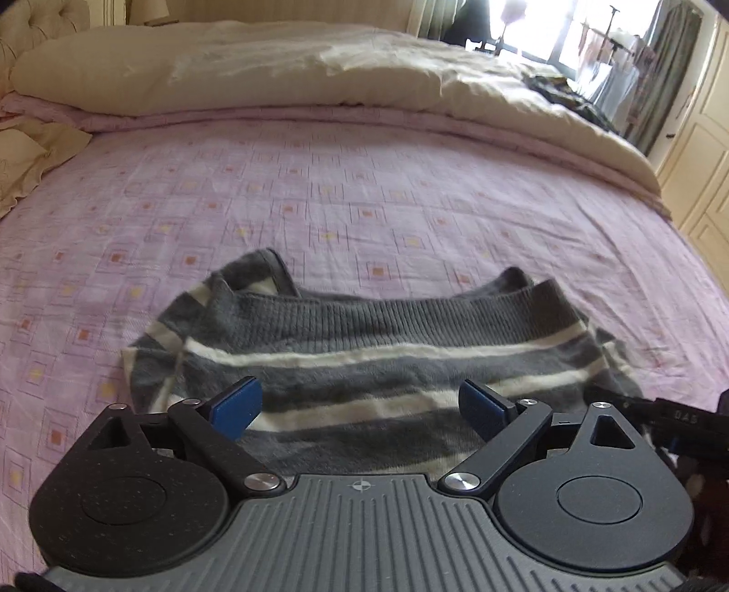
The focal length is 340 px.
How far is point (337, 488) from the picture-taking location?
0.059 metres

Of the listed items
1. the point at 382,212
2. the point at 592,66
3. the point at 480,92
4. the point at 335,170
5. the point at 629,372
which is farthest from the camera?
the point at 592,66

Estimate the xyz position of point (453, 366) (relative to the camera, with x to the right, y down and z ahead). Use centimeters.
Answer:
(6.0, 4.1, 21.3)

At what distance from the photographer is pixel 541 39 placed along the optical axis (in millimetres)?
1607

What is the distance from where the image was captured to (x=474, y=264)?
32.3 centimetres

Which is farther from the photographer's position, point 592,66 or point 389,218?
point 592,66

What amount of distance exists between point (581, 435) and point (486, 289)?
238mm

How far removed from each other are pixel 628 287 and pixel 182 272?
529 millimetres

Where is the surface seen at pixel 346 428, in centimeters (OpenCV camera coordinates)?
(-0.8, 7.0, 18.2)

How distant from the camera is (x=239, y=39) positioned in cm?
59.3

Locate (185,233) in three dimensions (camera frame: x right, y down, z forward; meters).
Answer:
(-0.168, -0.067, 0.289)

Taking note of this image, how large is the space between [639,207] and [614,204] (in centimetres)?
15.4

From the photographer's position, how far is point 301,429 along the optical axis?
0.591 feet

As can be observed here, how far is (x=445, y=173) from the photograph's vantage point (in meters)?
0.447

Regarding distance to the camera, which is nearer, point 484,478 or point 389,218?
point 484,478

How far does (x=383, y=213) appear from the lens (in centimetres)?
35.4

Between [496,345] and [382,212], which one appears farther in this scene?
[382,212]

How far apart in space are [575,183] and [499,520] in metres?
0.718

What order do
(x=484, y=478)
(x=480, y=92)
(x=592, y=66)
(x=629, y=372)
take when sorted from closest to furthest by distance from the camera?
1. (x=484, y=478)
2. (x=629, y=372)
3. (x=480, y=92)
4. (x=592, y=66)

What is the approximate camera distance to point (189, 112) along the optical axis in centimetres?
46.2

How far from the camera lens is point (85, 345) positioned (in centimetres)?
19.6

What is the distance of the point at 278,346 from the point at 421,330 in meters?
0.101

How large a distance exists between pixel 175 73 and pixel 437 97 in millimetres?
476
